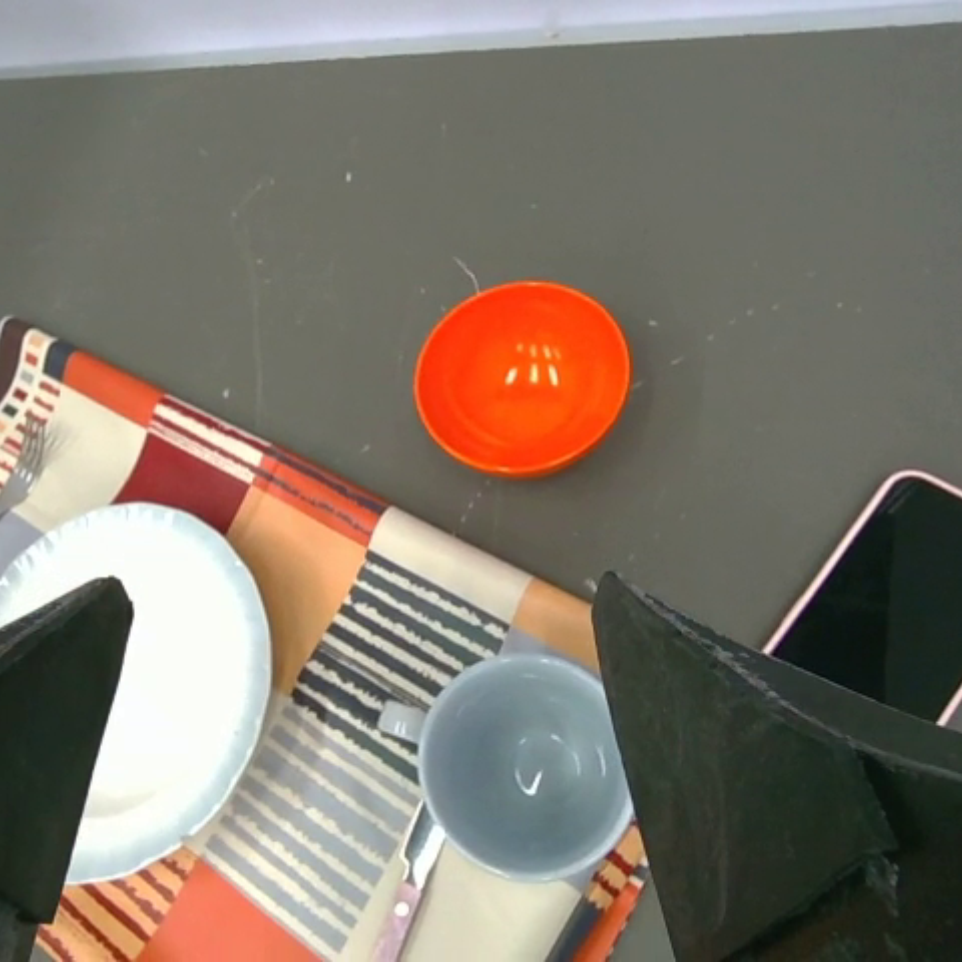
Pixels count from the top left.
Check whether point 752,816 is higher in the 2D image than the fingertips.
No.
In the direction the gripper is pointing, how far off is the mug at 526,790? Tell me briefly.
The approach depth from the fingertips to the mug at 526,790 is about 4.7 centimetres.
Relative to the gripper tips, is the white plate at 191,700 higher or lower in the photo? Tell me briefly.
The white plate at 191,700 is lower in the photo.
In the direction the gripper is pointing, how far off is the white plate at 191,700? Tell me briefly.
The approach depth from the fingertips to the white plate at 191,700 is about 11.4 centimetres.
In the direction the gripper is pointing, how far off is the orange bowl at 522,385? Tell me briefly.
The approach depth from the fingertips to the orange bowl at 522,385 is about 24.7 centimetres.
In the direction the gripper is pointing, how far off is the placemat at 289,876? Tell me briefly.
The approach depth from the fingertips to the placemat at 289,876 is about 2.6 centimetres.
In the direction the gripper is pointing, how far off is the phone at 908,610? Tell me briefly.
The approach depth from the fingertips to the phone at 908,610 is about 10.9 centimetres.
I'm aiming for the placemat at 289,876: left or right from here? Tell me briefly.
To reach the placemat at 289,876, the hand has to go left.
